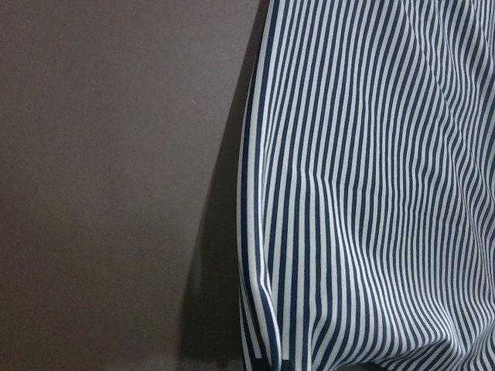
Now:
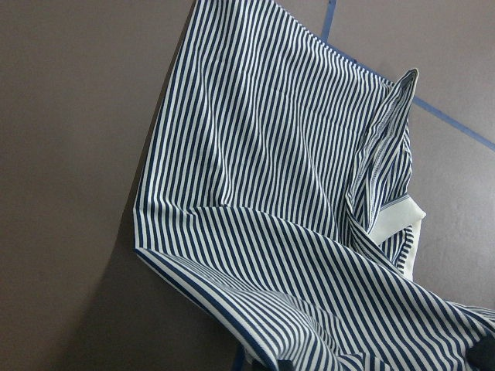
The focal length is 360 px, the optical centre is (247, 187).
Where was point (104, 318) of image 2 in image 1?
out of view
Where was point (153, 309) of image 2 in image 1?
out of view
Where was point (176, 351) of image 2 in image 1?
out of view
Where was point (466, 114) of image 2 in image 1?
out of view
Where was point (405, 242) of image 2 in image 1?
out of view
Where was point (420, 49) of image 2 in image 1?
out of view
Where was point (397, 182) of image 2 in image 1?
out of view
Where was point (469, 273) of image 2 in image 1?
out of view
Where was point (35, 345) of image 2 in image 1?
out of view
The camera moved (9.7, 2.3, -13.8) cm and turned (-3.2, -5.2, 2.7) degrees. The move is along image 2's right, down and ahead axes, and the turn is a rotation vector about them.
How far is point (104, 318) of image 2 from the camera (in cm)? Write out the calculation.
Match in image 1: out of view, so can't triangulate
Depth ≈ 29.7 cm
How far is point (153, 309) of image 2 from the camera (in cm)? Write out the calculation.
Match in image 1: out of view, so can't triangulate
Depth ≈ 31.4 cm
